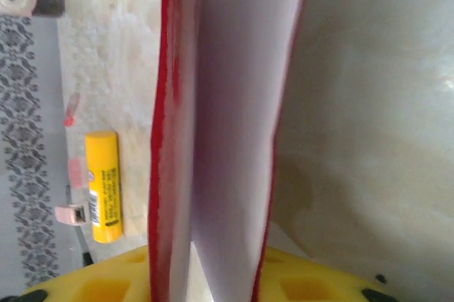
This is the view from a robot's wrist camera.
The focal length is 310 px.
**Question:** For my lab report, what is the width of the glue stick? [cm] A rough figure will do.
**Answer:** around 2 cm

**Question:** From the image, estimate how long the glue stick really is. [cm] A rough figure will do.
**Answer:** around 10 cm

